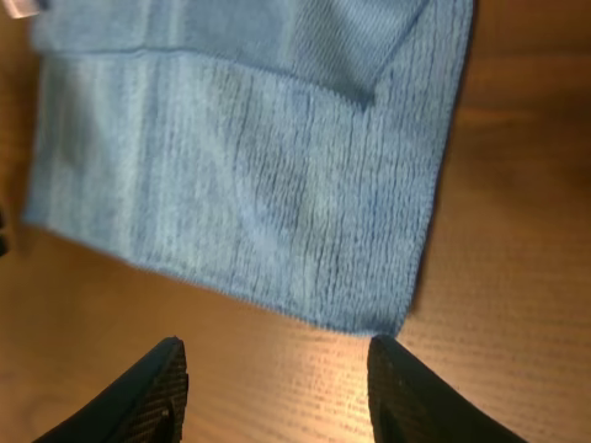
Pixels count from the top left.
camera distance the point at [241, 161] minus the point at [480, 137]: 4.9 cm
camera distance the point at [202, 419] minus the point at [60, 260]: -6.3 cm
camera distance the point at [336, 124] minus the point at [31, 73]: -12.1 cm
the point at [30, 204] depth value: 31.8 cm
